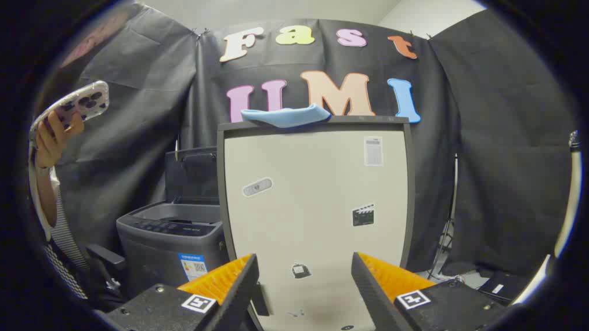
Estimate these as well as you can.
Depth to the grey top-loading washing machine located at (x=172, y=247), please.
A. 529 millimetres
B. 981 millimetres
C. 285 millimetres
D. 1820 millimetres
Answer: C. 285 millimetres
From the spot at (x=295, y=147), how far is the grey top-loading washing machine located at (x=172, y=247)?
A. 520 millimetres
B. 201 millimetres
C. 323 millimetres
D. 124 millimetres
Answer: C. 323 millimetres
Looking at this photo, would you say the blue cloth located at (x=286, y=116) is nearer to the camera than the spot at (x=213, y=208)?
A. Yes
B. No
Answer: A. Yes
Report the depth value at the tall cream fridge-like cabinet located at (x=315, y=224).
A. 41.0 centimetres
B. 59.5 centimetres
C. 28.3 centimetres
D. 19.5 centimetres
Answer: C. 28.3 centimetres
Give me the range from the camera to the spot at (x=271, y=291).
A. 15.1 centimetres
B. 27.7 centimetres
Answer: B. 27.7 centimetres
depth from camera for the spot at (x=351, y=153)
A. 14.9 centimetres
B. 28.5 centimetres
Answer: B. 28.5 centimetres
